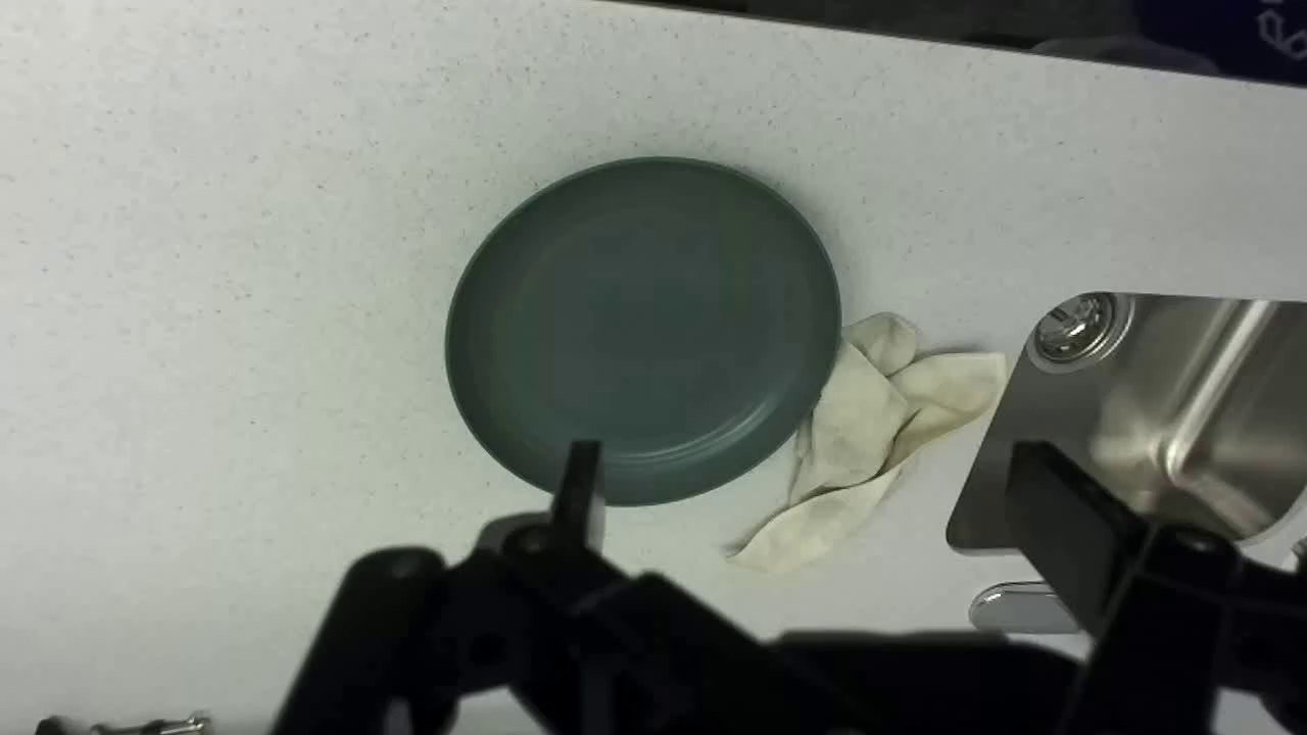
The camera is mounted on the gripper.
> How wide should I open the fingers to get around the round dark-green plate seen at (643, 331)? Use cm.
25.3 centimeters
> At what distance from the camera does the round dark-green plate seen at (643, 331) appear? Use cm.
49.8 centimeters
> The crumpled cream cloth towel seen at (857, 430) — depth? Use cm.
51.5 centimeters
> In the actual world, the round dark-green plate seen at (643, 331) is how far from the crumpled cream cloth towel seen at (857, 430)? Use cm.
16.2 centimeters
